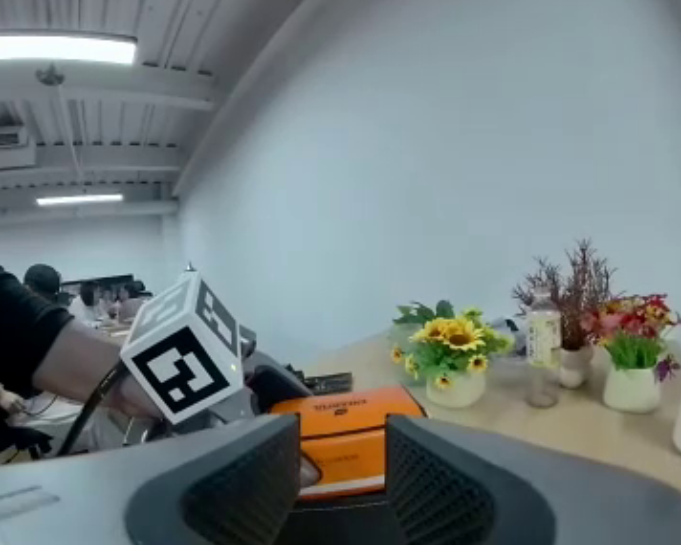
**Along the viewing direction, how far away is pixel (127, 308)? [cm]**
238.6 cm

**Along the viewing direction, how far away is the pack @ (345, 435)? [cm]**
23.1 cm

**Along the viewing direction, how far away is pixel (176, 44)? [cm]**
177.0 cm

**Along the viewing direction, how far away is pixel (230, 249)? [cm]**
257.5 cm

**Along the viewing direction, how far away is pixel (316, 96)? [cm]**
150.7 cm

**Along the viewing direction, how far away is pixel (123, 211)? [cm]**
358.4 cm

